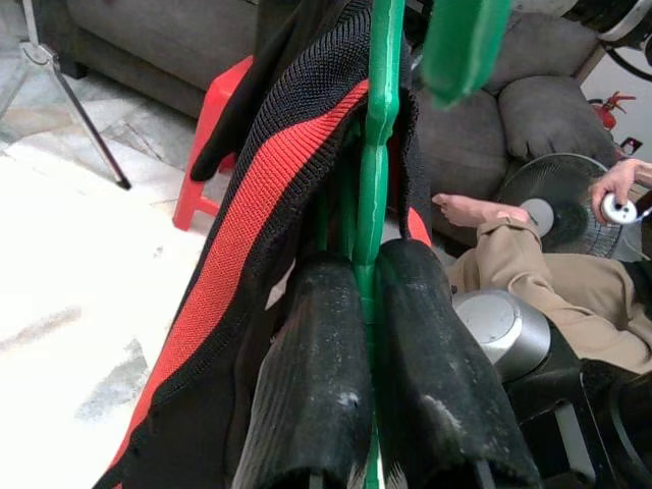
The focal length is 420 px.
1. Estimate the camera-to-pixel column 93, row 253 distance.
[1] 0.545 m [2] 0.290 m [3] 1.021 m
3
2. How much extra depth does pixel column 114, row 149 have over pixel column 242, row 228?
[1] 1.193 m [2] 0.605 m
1
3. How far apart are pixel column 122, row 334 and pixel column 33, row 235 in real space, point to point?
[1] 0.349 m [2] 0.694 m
1
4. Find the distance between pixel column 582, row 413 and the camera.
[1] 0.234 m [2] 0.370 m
1
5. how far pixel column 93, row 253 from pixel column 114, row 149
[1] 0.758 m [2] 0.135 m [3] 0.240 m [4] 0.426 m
4
